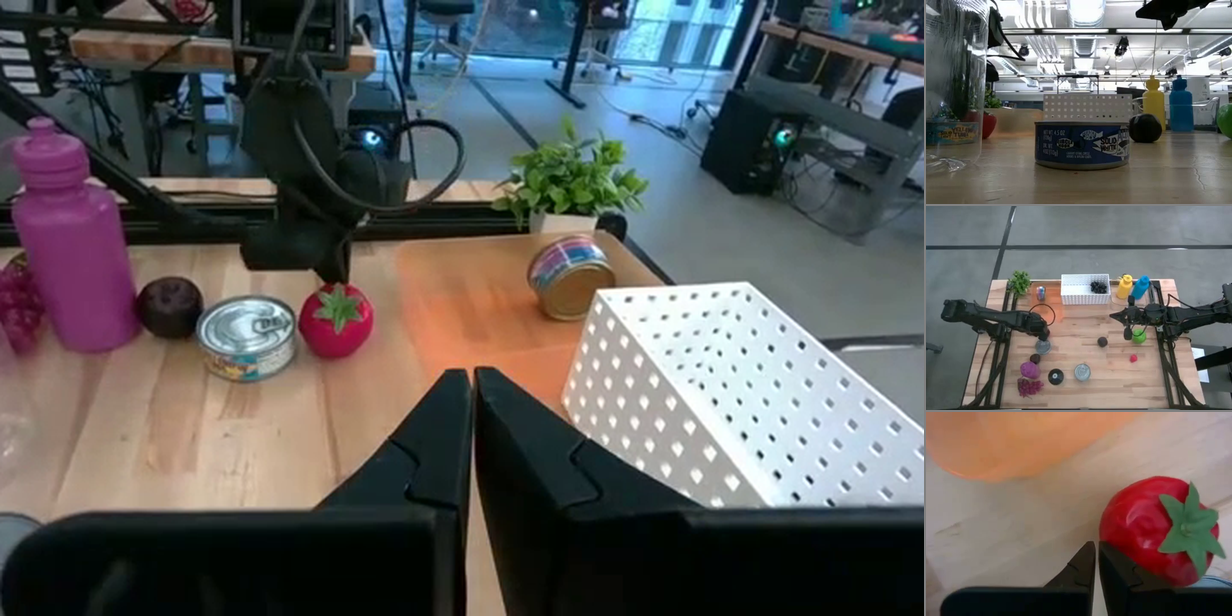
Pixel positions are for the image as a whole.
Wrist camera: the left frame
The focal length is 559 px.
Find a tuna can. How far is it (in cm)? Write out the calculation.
Pixel: (248, 336)
Edge pixels: (197, 339), (296, 339)
Size in pixels = 296 - 197 = 99 px
True size ≈ 8.3 cm
Depth = focal length × true size / size in pixels = 559 × 8.3 / 99 = 46.9 cm
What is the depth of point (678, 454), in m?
0.339
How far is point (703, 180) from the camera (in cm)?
340.6
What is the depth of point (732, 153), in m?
3.285
